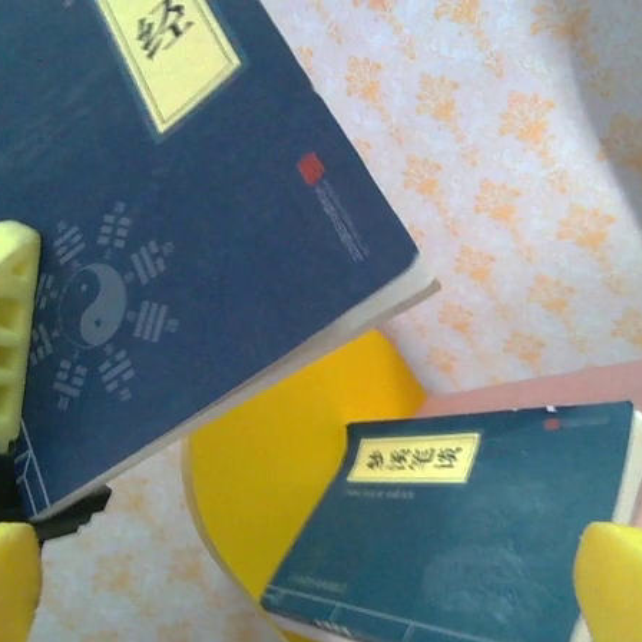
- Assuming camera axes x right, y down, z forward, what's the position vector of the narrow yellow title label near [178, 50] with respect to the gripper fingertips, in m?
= (-0.036, -0.116, 0.062)
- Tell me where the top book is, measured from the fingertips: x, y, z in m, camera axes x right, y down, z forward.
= (-0.021, -0.059, 0.048)
